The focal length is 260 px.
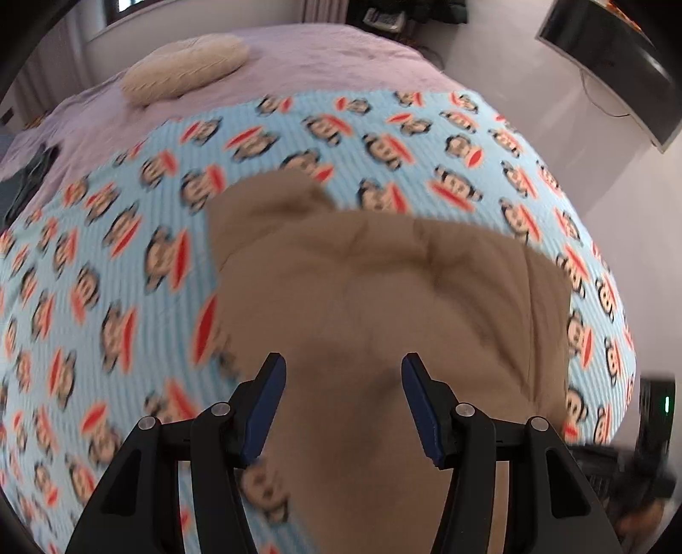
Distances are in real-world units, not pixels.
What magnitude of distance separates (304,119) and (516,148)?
41.6 cm

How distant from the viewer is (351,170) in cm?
33.8

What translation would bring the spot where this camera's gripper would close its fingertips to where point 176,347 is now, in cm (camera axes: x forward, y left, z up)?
(9.2, 16.7, -2.1)

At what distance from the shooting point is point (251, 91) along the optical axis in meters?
0.406

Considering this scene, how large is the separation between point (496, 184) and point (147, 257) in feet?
1.687

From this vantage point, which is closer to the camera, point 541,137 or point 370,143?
point 370,143

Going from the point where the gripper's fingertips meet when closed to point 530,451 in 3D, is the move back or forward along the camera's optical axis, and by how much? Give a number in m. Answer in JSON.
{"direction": "back", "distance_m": 0.079}

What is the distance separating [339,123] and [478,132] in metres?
0.274

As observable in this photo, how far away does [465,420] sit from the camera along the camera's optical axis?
69 mm

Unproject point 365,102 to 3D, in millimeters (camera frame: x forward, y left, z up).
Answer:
(417, -45, 369)

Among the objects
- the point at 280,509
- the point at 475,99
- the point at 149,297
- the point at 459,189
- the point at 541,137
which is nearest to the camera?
the point at 280,509

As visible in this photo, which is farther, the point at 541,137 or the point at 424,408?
the point at 541,137

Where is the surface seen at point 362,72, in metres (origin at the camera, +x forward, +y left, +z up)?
(0.490, -0.050, 0.551)

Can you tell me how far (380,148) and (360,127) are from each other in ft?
0.200

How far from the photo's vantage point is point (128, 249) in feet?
0.842

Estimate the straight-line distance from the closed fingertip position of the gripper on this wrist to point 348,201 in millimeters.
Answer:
234

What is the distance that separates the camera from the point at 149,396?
19.8 cm

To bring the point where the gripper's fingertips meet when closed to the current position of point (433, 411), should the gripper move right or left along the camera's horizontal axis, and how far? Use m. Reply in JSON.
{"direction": "right", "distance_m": 0.031}

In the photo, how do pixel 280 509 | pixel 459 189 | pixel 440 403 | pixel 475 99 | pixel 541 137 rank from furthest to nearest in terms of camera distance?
pixel 541 137 > pixel 475 99 > pixel 459 189 > pixel 280 509 > pixel 440 403

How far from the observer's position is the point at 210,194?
29.4cm

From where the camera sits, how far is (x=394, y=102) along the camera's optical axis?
42.3 cm

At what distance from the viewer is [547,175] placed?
0.381 metres

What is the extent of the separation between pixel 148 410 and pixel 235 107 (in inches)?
19.76

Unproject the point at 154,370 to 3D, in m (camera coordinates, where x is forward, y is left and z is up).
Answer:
(0.209, 0.193, -0.080)

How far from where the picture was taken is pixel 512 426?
68 millimetres

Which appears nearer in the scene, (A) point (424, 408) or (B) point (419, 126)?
(A) point (424, 408)
